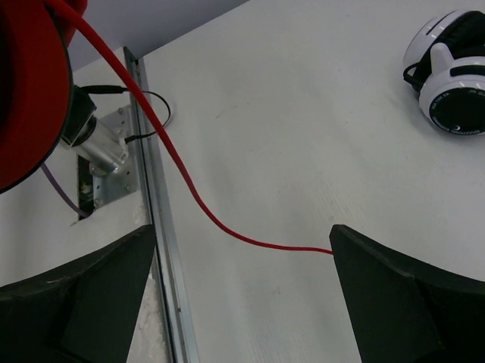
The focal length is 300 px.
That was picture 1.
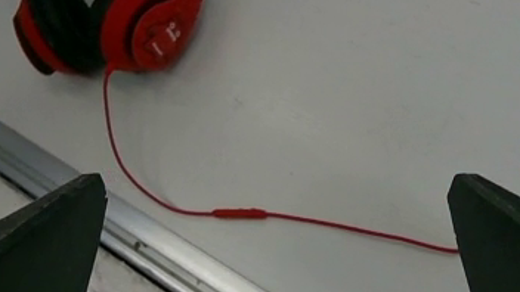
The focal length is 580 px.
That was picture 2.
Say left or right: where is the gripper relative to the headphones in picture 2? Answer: right
